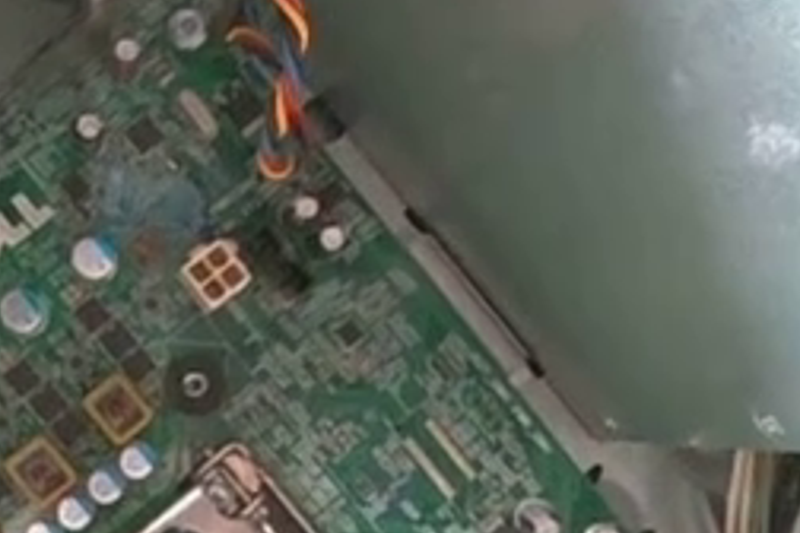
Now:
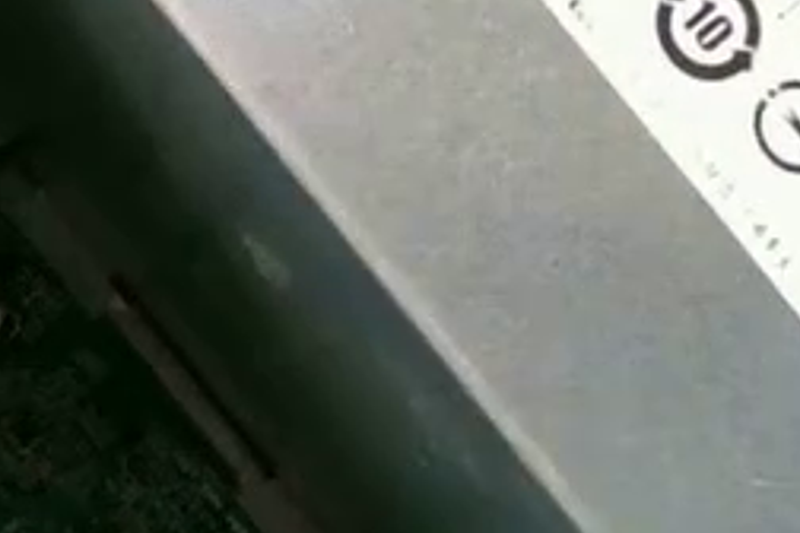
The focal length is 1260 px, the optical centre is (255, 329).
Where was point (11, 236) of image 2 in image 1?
[331, 172]
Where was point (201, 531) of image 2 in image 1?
[492, 419]
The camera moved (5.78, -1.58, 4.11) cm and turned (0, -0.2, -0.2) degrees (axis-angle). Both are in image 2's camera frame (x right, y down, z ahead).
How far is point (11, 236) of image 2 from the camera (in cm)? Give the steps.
In image 1: (331, 172)
Lens distortion: small
Without the rotation = (331, 172) rotated by (0, 0.2, 0.2) degrees = (336, 172)
Parallax in x = 336 − 11 = 325 px
Pixels from centre = 336 − 255 = 81 px
Depth = (focal length × move right − pixels from centre × move ahead) ÷ parallax = (1260 × 5.78 − 81 × 4.11) ÷ 325 = (7282.8 − 332.91) ÷ 325 = 6949.89 ÷ 325 = 21.4 cm
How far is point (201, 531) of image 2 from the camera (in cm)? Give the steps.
In image 1: (492, 419)
Lens distortion: small
Without the rotation = (492, 419) rotated by (0, 0.2, 0.2) degrees = (496, 420)
Parallax in x = 496 − 201 = 295 px
Pixels from centre = 496 − 255 = 241 px
Depth = (focal length × move right − pixels from centre × move ahead) ÷ parallax = (1260 × 5.78 − 241 × 4.11) ÷ 295 = (7282.8 − 990.51) ÷ 295 = 6292.29 ÷ 295 = 21.3 cm
